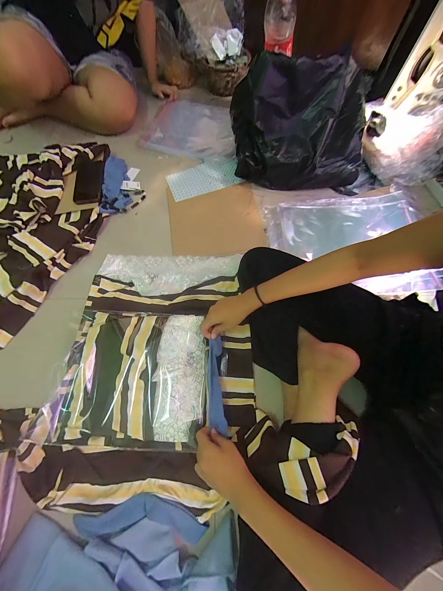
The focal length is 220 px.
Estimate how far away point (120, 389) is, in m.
0.437
